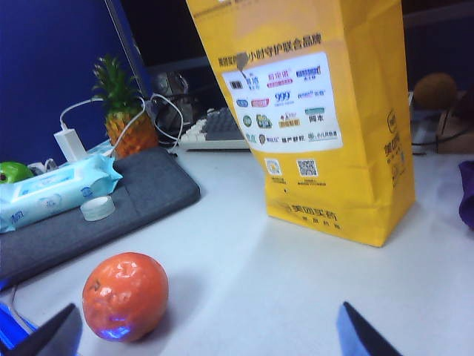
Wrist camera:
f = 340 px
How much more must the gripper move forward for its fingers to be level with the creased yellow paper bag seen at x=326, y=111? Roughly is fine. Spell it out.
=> nine inches
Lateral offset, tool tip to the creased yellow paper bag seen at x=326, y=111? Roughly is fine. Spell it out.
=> right: three inches
